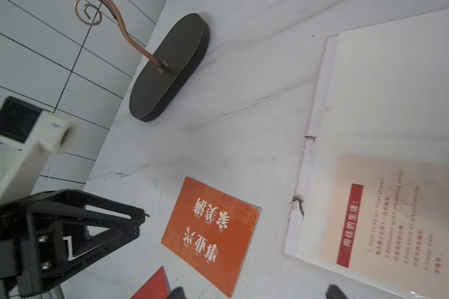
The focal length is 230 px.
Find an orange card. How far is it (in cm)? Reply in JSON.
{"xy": [212, 223], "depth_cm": 30.3}
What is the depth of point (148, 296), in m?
0.333
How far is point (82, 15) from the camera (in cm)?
47.8
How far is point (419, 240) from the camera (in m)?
0.181
